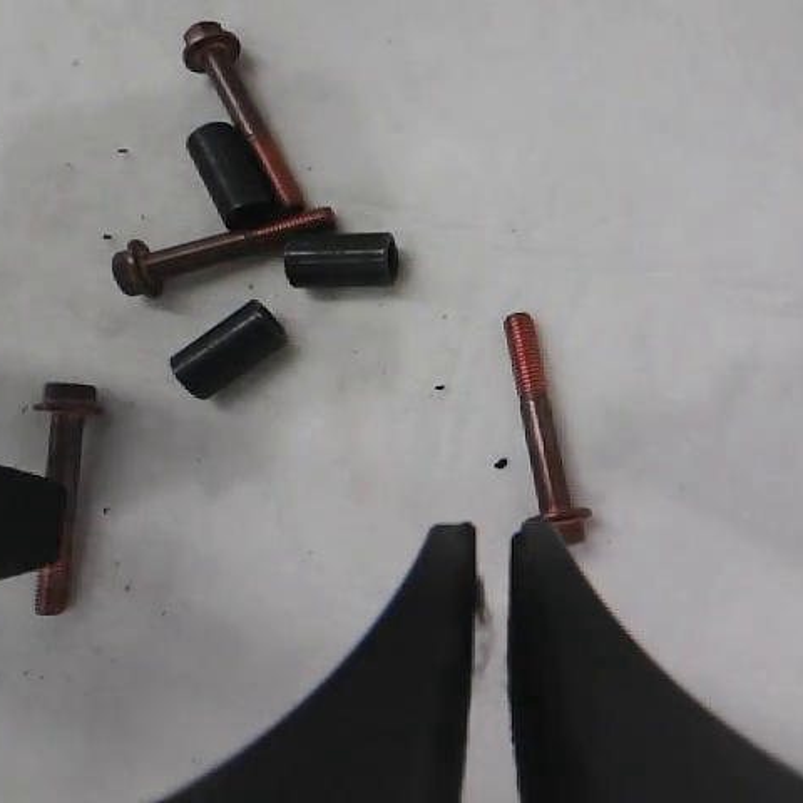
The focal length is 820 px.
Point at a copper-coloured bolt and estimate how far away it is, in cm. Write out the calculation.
Location: (71, 402)
Opposite edges: (68, 383), (68, 603)
Apparent size = 603 - 383 = 220 px
Real size ≈ 7.3 cm
Distance = focal length · real size / apparent size = 820 · 7.3 / 220 = 27.2 cm
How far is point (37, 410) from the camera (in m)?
0.28
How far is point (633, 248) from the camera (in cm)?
27.2
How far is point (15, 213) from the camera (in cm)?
30.5
